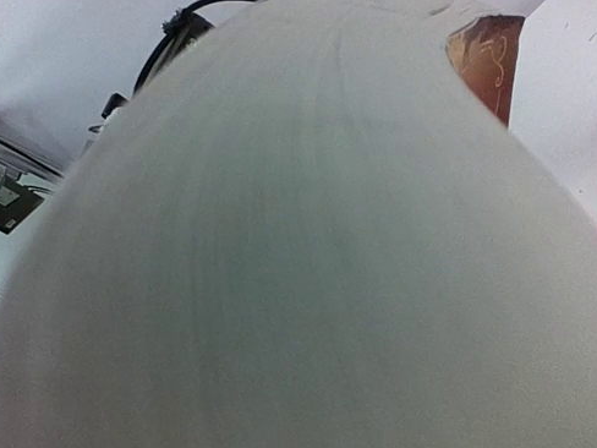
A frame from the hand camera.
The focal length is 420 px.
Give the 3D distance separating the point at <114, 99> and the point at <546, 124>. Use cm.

57.0 cm or so.

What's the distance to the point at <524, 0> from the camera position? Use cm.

61.0 cm, roughly.

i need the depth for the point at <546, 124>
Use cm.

It's roughly 50.3 cm from the lens.

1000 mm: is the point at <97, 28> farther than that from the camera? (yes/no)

No.

